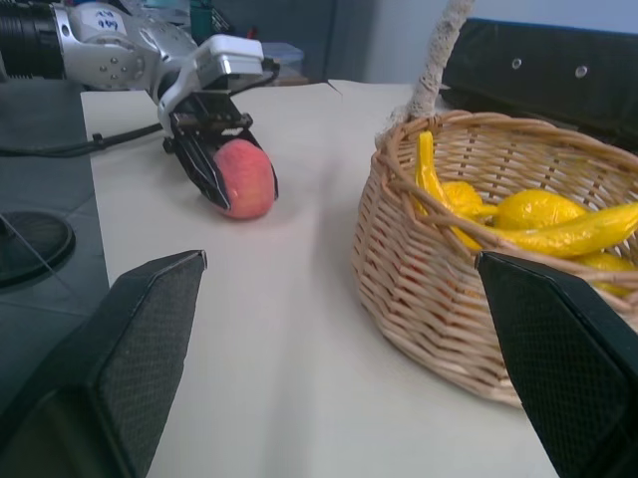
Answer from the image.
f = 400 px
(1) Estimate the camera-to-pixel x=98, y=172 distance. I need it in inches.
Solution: Around 15.5 inches.
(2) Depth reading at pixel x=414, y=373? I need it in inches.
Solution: About 9.4 inches.
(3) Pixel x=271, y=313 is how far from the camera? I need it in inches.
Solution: About 10.6 inches.
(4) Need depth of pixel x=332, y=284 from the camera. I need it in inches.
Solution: 11.7 inches.
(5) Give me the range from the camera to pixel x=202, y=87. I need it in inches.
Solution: About 12.4 inches from the camera.
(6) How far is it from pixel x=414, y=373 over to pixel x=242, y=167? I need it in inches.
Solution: Close to 7.8 inches.
